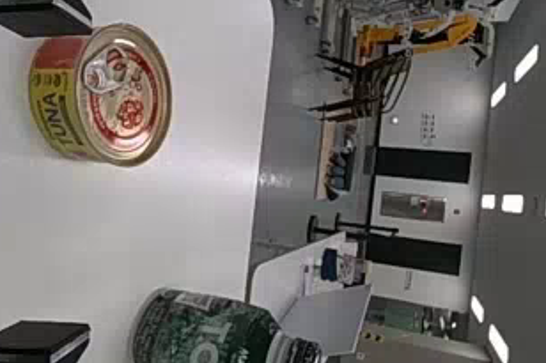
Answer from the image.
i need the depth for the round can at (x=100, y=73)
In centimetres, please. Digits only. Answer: 18.9
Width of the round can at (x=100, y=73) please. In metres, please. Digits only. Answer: 0.078
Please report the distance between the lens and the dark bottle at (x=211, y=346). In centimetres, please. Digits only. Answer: 25.6
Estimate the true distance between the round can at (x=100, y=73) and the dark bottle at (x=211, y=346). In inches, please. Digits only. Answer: 7.2
